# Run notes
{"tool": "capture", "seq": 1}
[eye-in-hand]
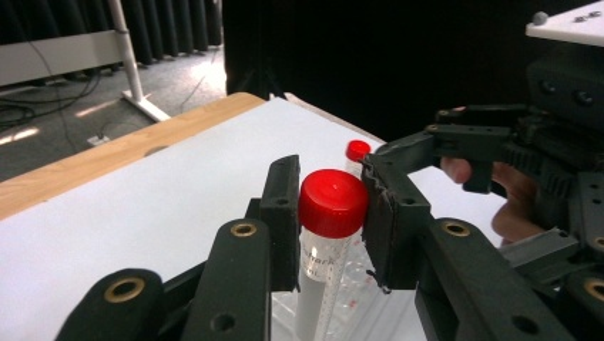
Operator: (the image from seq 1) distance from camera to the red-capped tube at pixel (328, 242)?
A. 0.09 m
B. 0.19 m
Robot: A. 0.09 m
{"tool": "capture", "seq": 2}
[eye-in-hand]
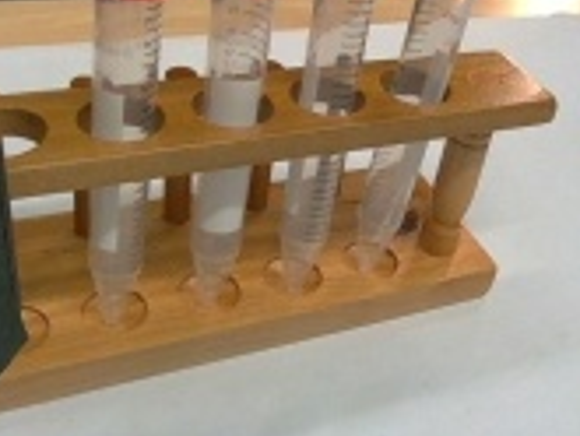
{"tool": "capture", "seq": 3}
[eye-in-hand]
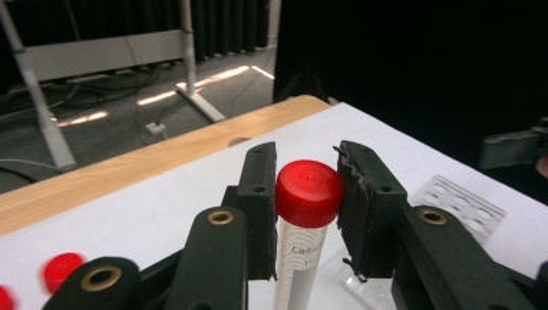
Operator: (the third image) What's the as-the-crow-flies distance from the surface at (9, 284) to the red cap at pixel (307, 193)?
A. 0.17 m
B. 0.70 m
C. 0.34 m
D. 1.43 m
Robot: C. 0.34 m
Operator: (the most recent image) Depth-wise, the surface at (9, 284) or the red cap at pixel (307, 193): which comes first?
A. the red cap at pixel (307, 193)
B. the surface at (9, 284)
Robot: A. the red cap at pixel (307, 193)
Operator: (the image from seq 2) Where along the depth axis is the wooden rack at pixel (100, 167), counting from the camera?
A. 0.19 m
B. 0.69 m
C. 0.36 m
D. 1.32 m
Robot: A. 0.19 m
